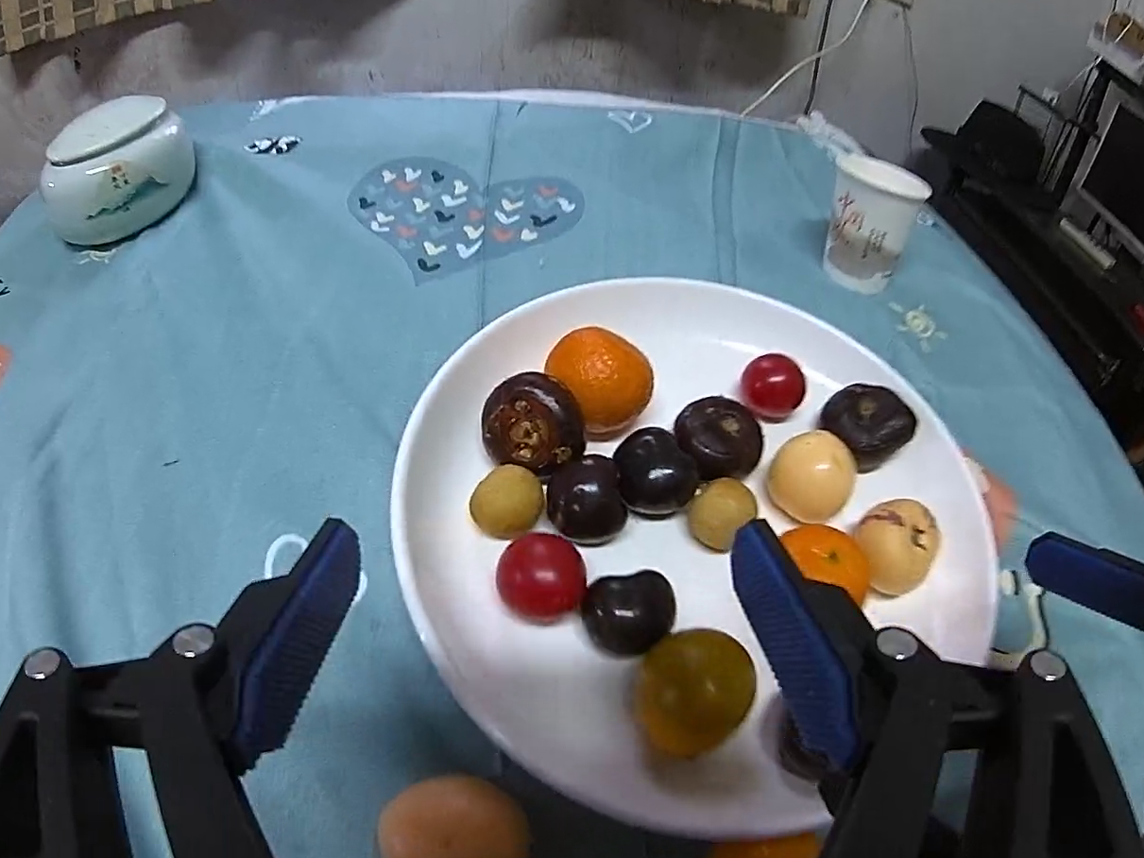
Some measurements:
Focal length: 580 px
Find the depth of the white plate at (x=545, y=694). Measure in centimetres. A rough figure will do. about 17cm
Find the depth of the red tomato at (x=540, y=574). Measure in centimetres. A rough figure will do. about 18cm
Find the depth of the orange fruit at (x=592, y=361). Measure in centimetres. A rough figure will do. about 24cm
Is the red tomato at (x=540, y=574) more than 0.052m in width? nope
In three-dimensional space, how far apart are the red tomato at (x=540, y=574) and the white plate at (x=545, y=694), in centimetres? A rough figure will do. about 4cm
